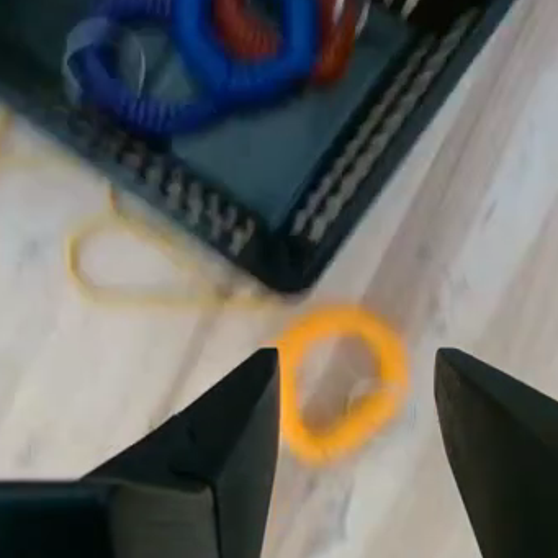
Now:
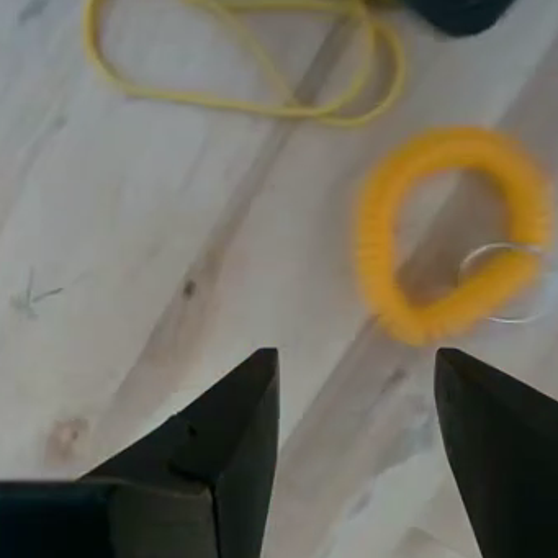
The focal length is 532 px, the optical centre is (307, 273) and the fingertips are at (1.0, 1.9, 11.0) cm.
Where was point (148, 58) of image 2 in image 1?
[112, 274]
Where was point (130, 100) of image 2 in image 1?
[100, 304]
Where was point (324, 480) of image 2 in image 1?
out of view
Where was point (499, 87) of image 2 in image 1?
[359, 277]
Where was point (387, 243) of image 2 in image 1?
[292, 388]
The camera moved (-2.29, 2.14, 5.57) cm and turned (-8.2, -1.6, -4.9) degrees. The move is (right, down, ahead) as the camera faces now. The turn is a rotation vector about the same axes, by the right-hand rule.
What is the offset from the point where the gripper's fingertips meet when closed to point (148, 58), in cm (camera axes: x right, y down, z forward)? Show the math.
In image 1: (112, 274)
Lens distortion: small
Corrected for the turn = (112, 274) rotated by (8.2, 1.6, 4.9) degrees = (130, 182)
Shift in y = 182 − 58 = 124 px
Pixels from centre = 182 − 273 = -91 px
Depth = (focal length × move down − pixels from centre × move ahead) ÷ shift = (532 × 2.14 − (-91) × 5.57) ÷ 124 = (1138.48 − (-506.87)) ÷ 124 = 1645.35 ÷ 124 = 13.3 cm
Right of the camera = (x − centre x) × depth ÷ focal length = (148 − 307) × 13.3 ÷ 532 = -4.0 cm
Down from the camera = (y − centre y) × depth ÷ focal length = (58 − 273) × 13.3 ÷ 532 = -5.4 cm
Offset = (right, down, depth) − fingertips = (-4.0, -5.4, 13.3) − (1.0, 1.9, 11.0) = (-5.0, -7.3, 2.3) cm
Between the fingers? no
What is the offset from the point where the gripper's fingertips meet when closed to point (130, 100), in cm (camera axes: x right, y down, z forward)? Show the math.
In image 1: (100, 304)
Lens distortion: small
Corrected for the turn = (100, 304) rotated by (8.2, 1.6, 4.9) degrees = (117, 211)
Shift in y = 211 − 100 = 111 px
Pixels from centre = 211 − 273 = -62 px
Depth = (focal length × move down − pixels from centre × move ahead) ÷ shift = (532 × 2.14 − (-62) × 5.57) ÷ 111 = (1138.48 − (-345.34)) ÷ 111 = 1483.82 ÷ 111 = 13.4 cm
Right of the camera = (x − centre x) × depth ÷ focal length = (130 − 307) × 13.4 ÷ 532 = -4.5 cm
Down from the camera = (y − centre y) × depth ÷ focal length = (100 − 273) × 13.4 ÷ 532 = -4.4 cm
Offset = (right, down, depth) − fingertips = (-4.5, -4.4, 13.4) − (1.0, 1.9, 11.0) = (-5.5, -6.3, 2.4) cm
Between the fingers? no
